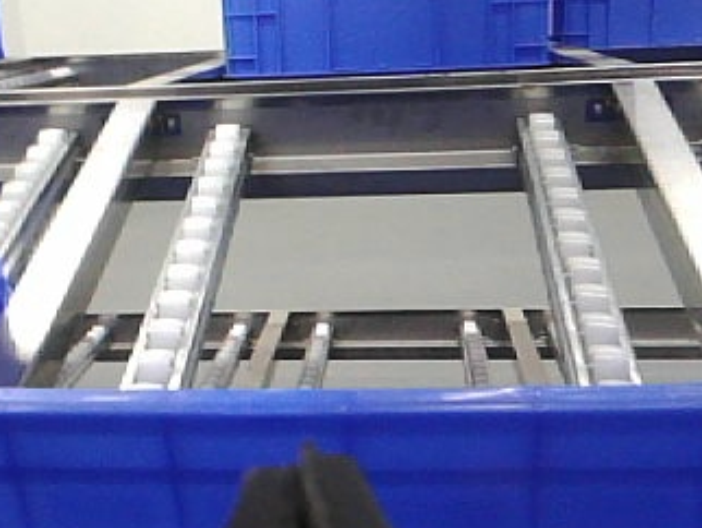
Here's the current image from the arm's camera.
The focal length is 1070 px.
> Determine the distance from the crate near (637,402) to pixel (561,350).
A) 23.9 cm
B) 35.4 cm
B
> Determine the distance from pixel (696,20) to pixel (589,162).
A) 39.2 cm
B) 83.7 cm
B
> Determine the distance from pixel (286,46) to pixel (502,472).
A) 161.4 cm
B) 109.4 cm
B
